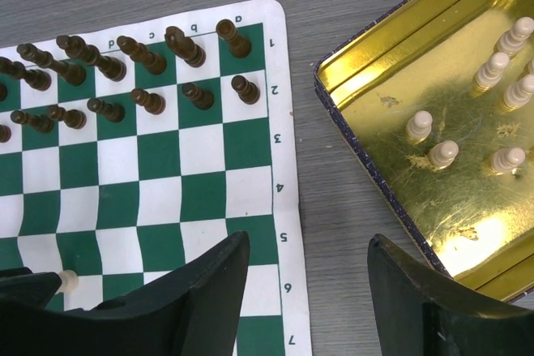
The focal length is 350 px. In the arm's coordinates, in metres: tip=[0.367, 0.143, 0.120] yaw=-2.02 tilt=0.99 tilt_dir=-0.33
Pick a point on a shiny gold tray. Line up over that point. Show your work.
Shiny gold tray: pixel (504, 229)
Going straight down, the gripper lands at: (334, 239)
Offset right in the picture ≈ 0.113 m
Offset up in the picture ≈ 0.007 m
Picture right, in the arm's axes = (cos(yaw), sin(yaw)) = (cos(-2.02), sin(-2.02)) = (-0.434, -0.901)
Picture up, in the arm's axes = (-sin(yaw), cos(yaw)) = (0.901, -0.434)
Move = offset right × picture right + offset up × picture up = 0.113 × (-0.434, -0.901) + 0.007 × (0.901, -0.434) = (-0.043, -0.105) m
Goal = tip + move = (0.367, 0.143) + (-0.043, -0.105) = (0.324, 0.038) m
Length of the move = √((-0.043)² + (-0.105)²) = 0.113 m
Lined up to begin with (within 0.02 m)? 0.113 ≥ 0.02, so no
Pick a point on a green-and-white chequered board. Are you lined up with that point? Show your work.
Green-and-white chequered board: pixel (108, 199)
Going straight down, the gripper lands at: (334, 239)
Offset right in the picture ≈ -0.183 m
Offset up in the picture ≈ 0.032 m
Picture right, in the arm's axes = (cos(yaw), sin(yaw)) = (cos(-2.02), sin(-2.02)) = (-0.434, -0.901)
Picture up, in the arm's axes = (-sin(yaw), cos(yaw)) = (0.901, -0.434)
Move = offset right × picture right + offset up × picture up = -0.183 × (-0.434, -0.901) + 0.032 × (0.901, -0.434) = (0.108, 0.151) m
Goal = tip + move = (0.367, 0.143) + (0.108, 0.151) = (0.475, 0.294) m
Length of the move = √(0.108² + 0.151²) = 0.186 m
Lined up (within 0.02 m)? 0.186 ≥ 0.02, so no
